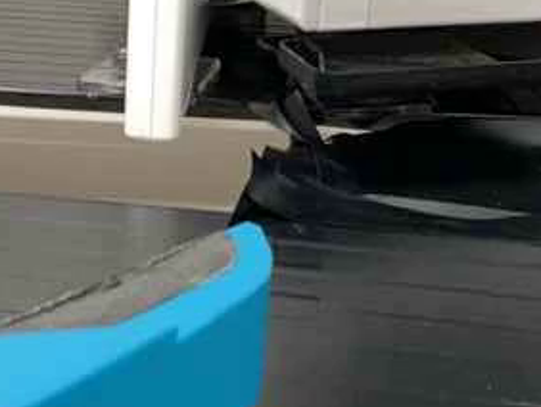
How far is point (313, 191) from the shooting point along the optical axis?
274mm

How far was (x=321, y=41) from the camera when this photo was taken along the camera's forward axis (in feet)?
0.949

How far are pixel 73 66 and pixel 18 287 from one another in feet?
0.611

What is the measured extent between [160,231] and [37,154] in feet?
0.368

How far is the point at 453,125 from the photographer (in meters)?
0.308

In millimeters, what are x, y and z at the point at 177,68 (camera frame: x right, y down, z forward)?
(-30, -44, 279)

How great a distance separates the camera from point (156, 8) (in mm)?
274

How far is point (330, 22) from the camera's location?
0.850 feet

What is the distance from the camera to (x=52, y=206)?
0.839 feet

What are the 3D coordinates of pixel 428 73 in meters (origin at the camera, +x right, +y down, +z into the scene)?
(0.052, -0.043, 0.284)

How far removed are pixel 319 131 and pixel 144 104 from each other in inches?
2.61

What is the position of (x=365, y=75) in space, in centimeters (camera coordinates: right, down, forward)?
(3.0, -4.1, 27.4)

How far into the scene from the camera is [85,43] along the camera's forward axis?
16.40 inches

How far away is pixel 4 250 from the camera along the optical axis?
0.234 metres

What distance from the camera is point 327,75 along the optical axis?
27.2 cm
